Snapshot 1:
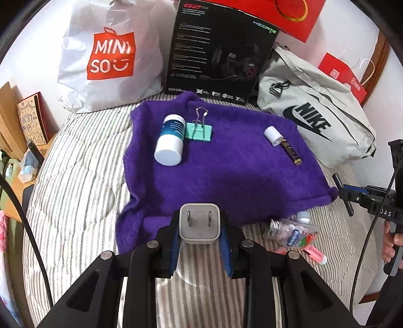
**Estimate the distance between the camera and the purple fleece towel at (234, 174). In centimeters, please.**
Somewhere near 23.1 cm.

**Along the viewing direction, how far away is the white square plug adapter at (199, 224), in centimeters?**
Close to 9.8 cm.

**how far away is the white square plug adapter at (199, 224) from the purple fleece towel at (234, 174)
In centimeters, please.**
That's roughly 14.7 cm.

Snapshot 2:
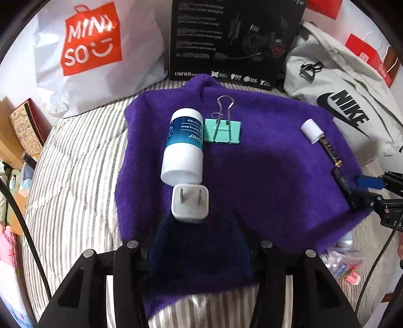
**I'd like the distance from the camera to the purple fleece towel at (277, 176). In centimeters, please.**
Roughly 16.4 cm.

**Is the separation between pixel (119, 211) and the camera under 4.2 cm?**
no

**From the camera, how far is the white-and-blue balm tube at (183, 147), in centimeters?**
Around 12.7 cm.

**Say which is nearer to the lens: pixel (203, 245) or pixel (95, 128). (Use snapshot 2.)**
It looks like pixel (203, 245) is nearer.

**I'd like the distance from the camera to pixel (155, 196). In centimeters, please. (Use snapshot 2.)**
Around 13.3 cm.

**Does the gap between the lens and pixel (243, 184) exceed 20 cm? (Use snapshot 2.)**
no

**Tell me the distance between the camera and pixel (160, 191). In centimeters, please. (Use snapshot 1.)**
It's roughly 19.4 cm from the lens.

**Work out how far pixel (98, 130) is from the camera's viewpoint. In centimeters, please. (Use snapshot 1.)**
Its depth is about 23.2 cm.

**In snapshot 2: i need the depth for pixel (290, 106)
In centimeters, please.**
Looks like 20.0 cm.

